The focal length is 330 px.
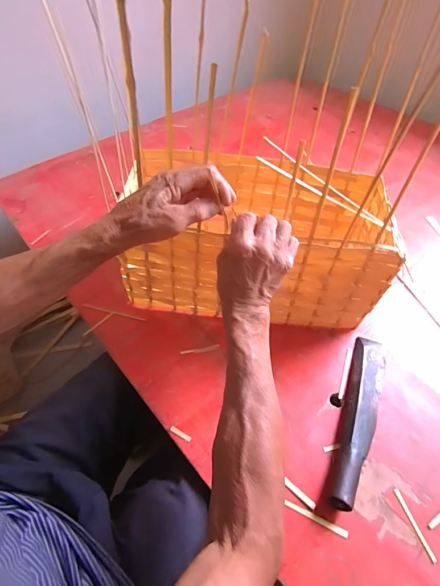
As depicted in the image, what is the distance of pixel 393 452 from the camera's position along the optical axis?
461 mm

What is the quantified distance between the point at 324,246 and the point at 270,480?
0.991 ft

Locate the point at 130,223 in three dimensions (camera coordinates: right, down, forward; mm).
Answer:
(-93, -71, 342)

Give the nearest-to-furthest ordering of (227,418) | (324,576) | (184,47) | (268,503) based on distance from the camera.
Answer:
(268,503) < (227,418) < (324,576) < (184,47)

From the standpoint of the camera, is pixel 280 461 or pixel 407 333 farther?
pixel 407 333

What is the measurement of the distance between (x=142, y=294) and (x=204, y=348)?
0.477 feet

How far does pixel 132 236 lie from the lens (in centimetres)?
34.9

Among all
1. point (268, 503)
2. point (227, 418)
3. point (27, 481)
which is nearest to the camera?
point (268, 503)

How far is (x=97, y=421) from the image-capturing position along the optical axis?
524mm

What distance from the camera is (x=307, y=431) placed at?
0.476 m

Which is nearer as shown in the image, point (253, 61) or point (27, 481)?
point (27, 481)

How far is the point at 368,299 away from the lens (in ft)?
1.712

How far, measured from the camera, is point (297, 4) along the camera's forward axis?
2.581ft

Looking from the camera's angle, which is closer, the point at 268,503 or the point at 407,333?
the point at 268,503

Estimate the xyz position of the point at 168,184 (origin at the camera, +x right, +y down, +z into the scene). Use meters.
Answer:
(-0.054, -0.114, 0.348)

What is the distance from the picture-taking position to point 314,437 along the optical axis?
1.543 feet

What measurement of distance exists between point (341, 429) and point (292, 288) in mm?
221

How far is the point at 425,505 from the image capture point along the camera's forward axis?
16.60 inches

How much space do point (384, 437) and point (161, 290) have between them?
1.339ft

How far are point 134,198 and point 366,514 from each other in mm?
478

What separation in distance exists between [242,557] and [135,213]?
0.326m

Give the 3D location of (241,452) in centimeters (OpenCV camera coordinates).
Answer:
(2.0, 15.4, 31.6)

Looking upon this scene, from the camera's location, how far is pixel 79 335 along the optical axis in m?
1.149
